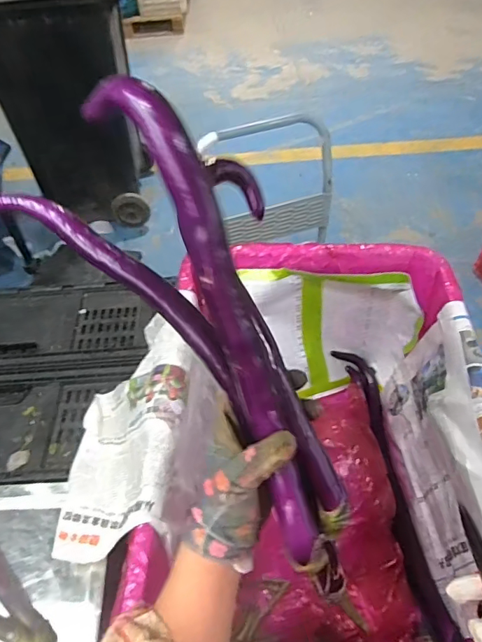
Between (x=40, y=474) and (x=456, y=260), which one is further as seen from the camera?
(x=456, y=260)

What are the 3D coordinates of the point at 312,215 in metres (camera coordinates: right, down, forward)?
(0.227, -0.341, 1.523)

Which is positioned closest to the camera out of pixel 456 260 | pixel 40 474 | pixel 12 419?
pixel 40 474

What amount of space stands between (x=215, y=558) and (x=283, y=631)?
1.409 feet

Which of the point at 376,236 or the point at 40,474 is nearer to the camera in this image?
the point at 40,474

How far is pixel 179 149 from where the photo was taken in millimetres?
291

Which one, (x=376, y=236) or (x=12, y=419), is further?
(x=376, y=236)

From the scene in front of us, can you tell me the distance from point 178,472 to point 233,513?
215mm

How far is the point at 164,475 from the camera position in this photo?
1.745 ft

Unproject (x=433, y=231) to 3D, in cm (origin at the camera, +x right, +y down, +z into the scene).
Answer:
(81.3, -38.3, 203.2)

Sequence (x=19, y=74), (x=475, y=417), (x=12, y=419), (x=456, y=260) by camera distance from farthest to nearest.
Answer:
(x=456, y=260), (x=19, y=74), (x=12, y=419), (x=475, y=417)

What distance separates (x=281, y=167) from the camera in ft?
8.037

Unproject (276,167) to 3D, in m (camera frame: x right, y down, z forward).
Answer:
(0.183, -0.802, 2.465)

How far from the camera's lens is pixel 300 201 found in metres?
1.518

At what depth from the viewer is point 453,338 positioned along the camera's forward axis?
669 millimetres

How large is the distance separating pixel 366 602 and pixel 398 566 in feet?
0.231

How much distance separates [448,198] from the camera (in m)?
2.267

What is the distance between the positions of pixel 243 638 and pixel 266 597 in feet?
0.213

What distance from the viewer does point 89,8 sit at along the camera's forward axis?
5.416ft

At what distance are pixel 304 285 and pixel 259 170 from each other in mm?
1822

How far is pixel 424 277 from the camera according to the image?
74.7cm

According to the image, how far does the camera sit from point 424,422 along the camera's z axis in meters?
0.749

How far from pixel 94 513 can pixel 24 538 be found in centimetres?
10.2
